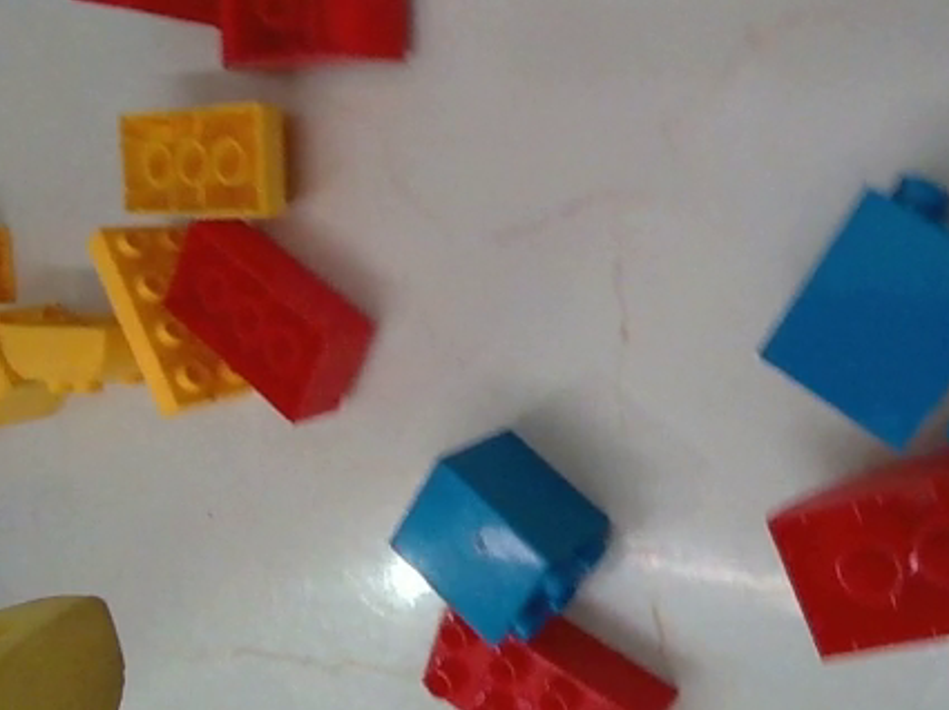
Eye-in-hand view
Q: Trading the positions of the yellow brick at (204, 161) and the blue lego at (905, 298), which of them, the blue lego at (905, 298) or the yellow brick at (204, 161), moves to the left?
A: The blue lego.
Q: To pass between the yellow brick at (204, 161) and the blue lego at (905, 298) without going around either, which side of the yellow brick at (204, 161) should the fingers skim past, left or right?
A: Right.
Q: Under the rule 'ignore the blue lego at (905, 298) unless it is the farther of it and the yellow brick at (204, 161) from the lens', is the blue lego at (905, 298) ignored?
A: Yes.
